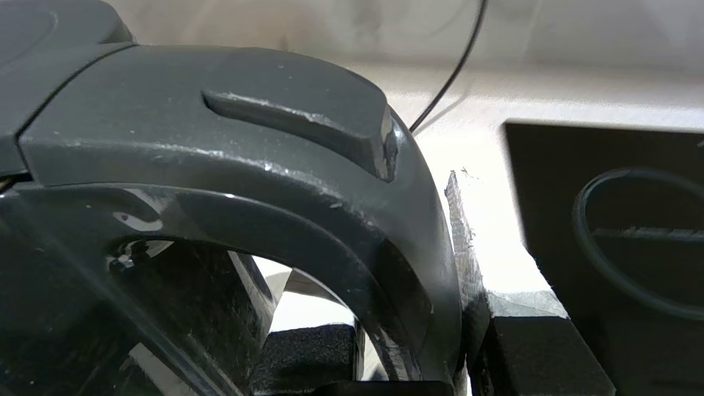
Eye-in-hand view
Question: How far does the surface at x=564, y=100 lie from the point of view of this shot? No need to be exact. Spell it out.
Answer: five hundred seventy-seven millimetres

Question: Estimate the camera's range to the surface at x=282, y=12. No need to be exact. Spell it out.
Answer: five hundred thirty-nine millimetres

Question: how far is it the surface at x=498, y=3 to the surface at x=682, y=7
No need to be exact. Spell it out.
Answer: two hundred seventeen millimetres

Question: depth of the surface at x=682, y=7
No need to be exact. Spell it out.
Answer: four hundred seventy-five millimetres

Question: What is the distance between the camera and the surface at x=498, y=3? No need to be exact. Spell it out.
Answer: four hundred ninety-nine millimetres

